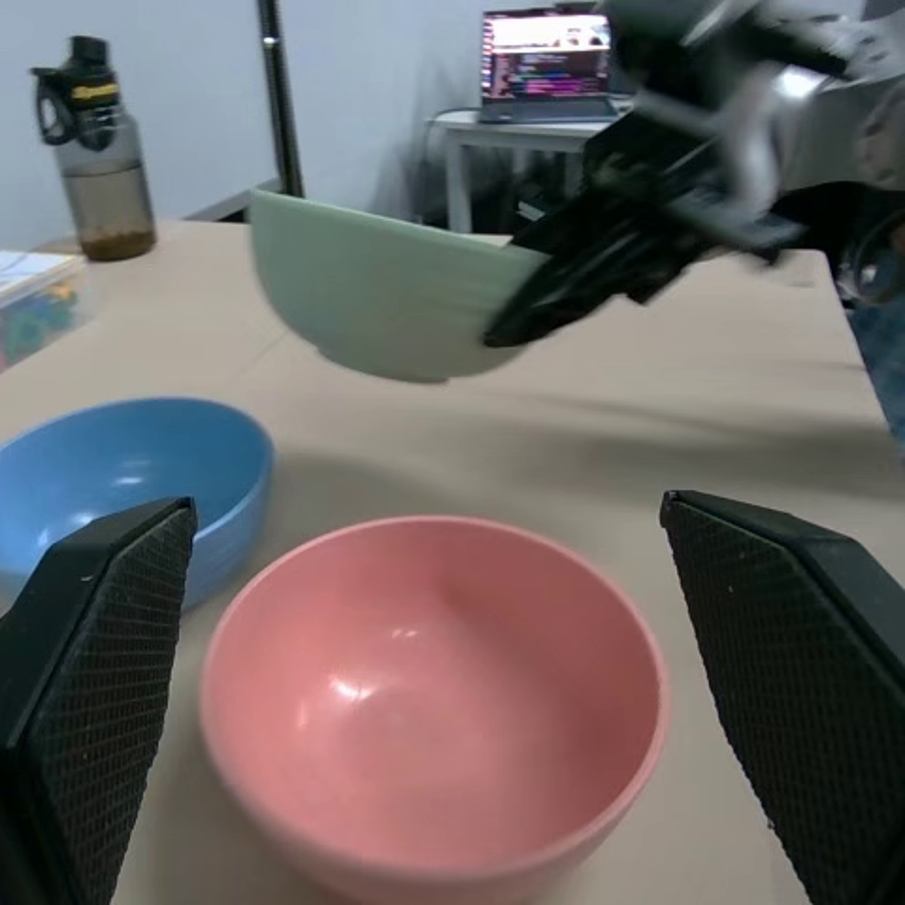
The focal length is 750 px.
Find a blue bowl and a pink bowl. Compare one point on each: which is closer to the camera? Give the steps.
Blue bowl: pixel (104, 460), depth ≈ 36.2 cm
Pink bowl: pixel (434, 702), depth ≈ 26.6 cm
Compare the depths: 26.6 < 36.2
Closer: pink bowl
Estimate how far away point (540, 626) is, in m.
0.261
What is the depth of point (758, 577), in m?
0.079
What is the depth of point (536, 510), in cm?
35.1
